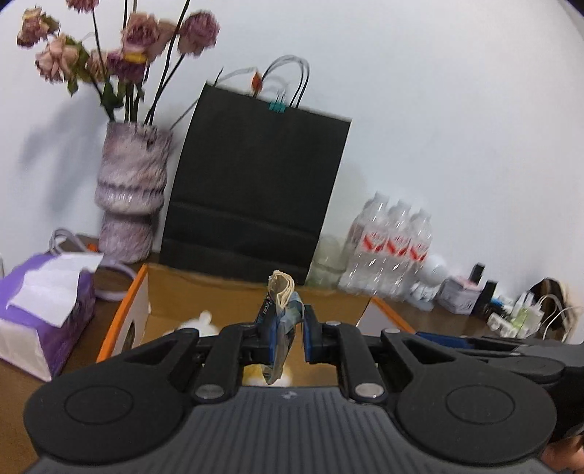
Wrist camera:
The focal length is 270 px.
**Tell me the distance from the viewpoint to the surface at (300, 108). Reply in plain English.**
It's roughly 41.0 centimeters from the lens.

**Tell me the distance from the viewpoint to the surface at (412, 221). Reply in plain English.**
It's roughly 60.0 centimeters from the lens.

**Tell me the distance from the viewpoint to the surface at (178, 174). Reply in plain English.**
It's roughly 39.5 centimeters from the lens.

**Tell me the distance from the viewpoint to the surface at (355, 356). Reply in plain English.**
It's roughly 7.8 centimeters from the lens.

